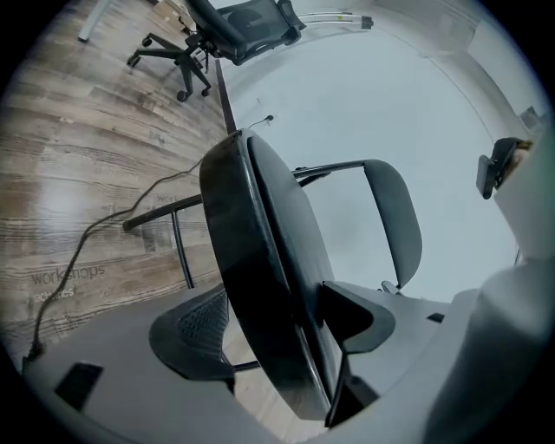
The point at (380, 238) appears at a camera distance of 60.9 centimeters.
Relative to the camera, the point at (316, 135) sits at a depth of 71.6 centimeters.
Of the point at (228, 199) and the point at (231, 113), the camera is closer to the point at (228, 199).
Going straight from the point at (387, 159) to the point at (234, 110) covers 125.2 centimeters.
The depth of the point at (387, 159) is 58.0 centimeters.
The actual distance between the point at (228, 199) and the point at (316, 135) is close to 85.7 centimeters.
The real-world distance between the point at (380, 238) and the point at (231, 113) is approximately 150.3 centimeters.
